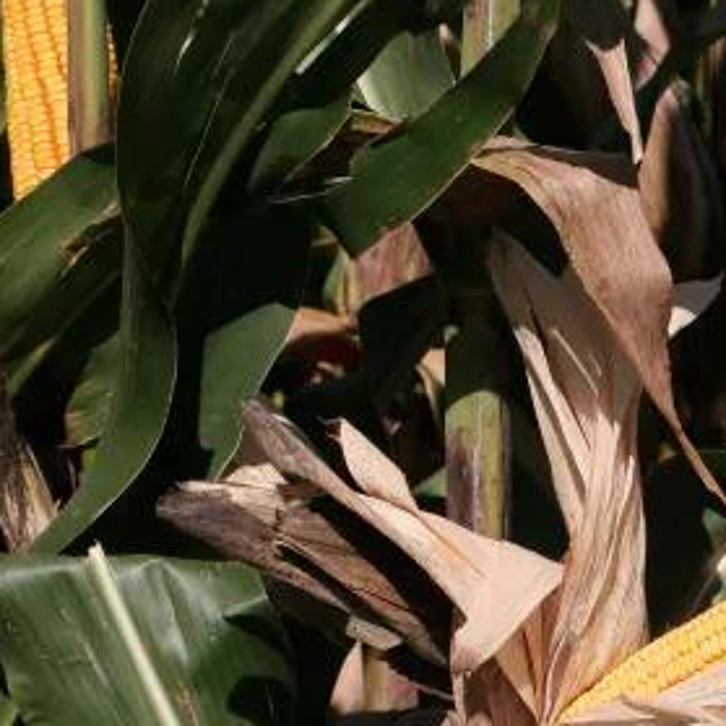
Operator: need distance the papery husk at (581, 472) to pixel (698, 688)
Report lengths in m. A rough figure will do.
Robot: That's roughly 0.12 m.
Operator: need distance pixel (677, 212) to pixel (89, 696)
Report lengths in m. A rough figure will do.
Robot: That's roughly 0.37 m.
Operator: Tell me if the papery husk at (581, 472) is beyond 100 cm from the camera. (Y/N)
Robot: Y.
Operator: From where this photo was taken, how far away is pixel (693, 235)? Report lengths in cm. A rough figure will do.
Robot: 170 cm.
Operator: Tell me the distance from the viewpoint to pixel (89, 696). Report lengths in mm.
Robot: Pixel (89, 696) sits about 1492 mm away.
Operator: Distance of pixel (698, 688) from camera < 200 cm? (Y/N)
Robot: Y.
